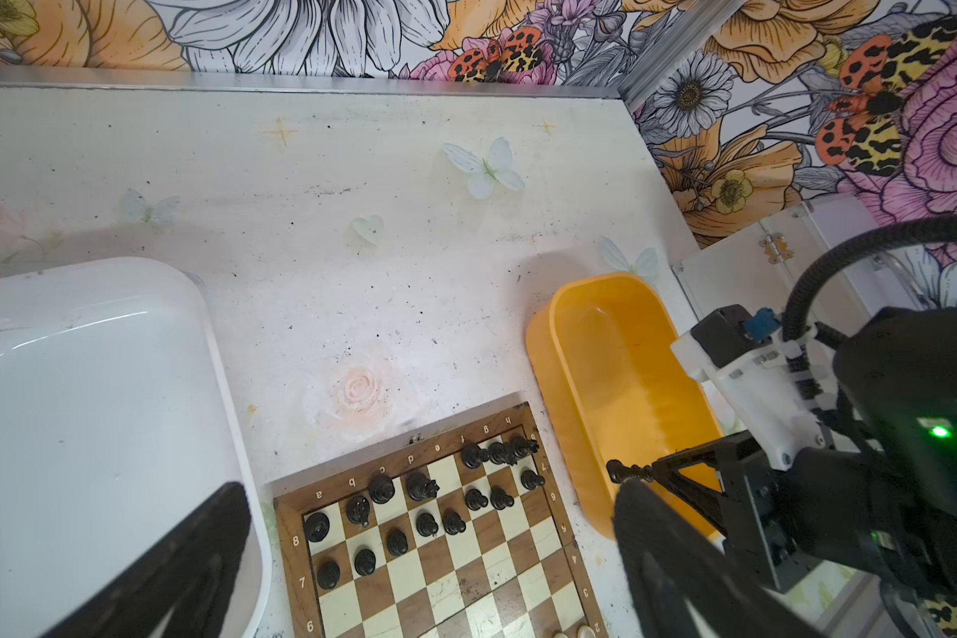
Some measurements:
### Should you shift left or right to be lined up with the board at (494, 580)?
right

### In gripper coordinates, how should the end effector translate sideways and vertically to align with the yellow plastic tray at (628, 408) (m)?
0.227 m to the right and 0.220 m down

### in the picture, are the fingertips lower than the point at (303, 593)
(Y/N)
N

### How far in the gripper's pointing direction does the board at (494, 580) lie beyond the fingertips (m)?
about 0.115 m

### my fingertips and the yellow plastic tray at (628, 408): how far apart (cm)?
about 41.3 cm

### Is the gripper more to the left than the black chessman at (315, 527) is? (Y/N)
N

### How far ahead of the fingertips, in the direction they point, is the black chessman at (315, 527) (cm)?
about 11.5 cm

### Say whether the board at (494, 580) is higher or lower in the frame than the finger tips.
lower

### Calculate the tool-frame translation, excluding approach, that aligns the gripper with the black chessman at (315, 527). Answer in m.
0.085 m to the left and 0.183 m down

